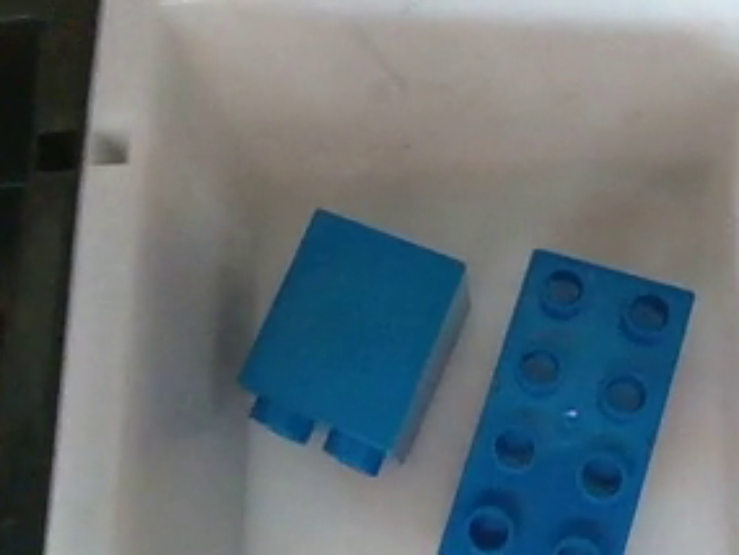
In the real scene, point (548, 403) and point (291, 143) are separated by 74 mm, point to point.
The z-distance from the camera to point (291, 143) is 213 mm.
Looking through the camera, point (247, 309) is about 220 mm away.
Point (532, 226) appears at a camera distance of 226 mm.
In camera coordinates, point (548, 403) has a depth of 197 mm.
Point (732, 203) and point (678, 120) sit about 19 mm from each other.
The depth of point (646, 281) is 200 mm.
